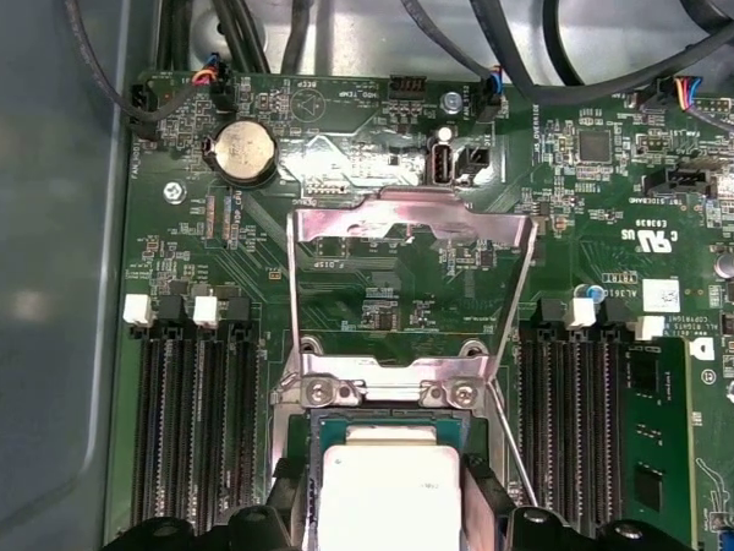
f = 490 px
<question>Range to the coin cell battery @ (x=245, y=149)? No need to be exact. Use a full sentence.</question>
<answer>The coin cell battery @ (x=245, y=149) has a depth from the camera of 16 centimeters.</answer>
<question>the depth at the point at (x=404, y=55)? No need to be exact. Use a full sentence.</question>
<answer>The distance between the lens and the point at (x=404, y=55) is 19 centimeters.</answer>
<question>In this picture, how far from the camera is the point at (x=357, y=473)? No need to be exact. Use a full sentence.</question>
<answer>The z-distance from the camera to the point at (x=357, y=473) is 14 centimeters.</answer>
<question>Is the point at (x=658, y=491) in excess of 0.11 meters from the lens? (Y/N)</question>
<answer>Y</answer>
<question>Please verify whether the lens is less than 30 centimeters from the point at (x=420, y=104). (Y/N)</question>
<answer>Y</answer>
